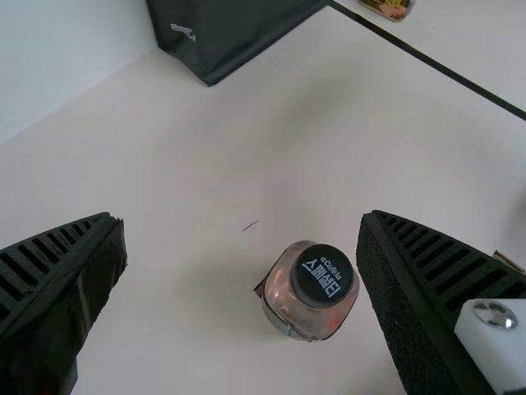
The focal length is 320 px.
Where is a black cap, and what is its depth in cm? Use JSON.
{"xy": [322, 276], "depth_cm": 19.8}
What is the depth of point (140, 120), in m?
0.450
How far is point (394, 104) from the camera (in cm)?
48.0
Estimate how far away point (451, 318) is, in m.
0.069
